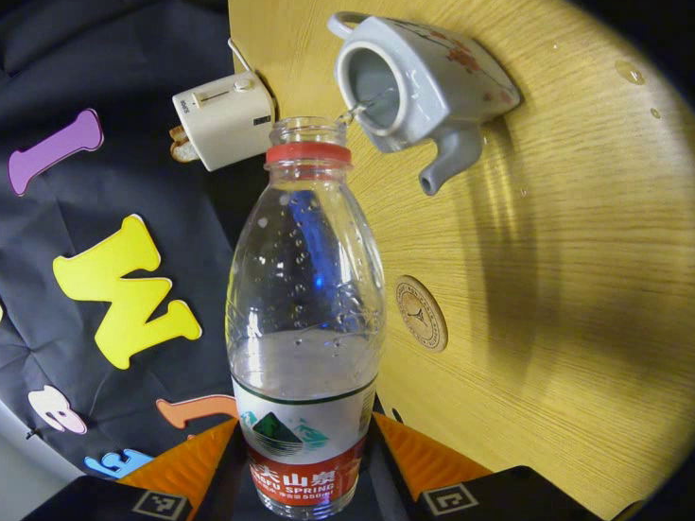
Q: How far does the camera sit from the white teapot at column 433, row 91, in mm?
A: 84 millimeters.
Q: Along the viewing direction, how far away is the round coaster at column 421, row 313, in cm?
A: 37.3 centimeters.
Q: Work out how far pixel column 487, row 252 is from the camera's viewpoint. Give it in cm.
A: 21.6 centimeters.
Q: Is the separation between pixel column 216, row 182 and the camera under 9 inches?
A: No.
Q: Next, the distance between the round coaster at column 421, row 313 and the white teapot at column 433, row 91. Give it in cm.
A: 32.7 centimeters.
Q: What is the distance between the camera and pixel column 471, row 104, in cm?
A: 9.1 centimeters.
